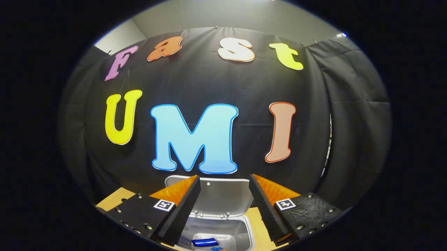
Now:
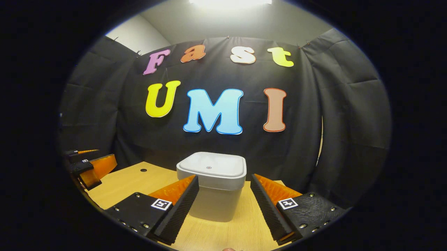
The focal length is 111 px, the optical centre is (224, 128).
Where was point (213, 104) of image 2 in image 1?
[190, 130]
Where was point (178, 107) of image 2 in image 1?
[142, 131]
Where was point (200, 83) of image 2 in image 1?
[170, 93]
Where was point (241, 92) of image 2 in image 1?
[234, 110]
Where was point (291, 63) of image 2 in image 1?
[300, 65]
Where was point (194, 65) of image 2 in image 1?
[164, 64]
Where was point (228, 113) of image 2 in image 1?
[215, 145]
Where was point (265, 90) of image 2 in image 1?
[271, 106]
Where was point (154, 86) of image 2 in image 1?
[113, 98]
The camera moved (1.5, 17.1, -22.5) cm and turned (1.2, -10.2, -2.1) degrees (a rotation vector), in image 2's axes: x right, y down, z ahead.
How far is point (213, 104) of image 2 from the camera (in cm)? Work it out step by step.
Match in image 1: (190, 130)
Lens distortion: too large to triangulate
Depth by eye ~ 62.5 cm
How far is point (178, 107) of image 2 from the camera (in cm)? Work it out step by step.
Match in image 1: (142, 131)
Lens distortion: too large to triangulate
Depth by eye ~ 65.9 cm
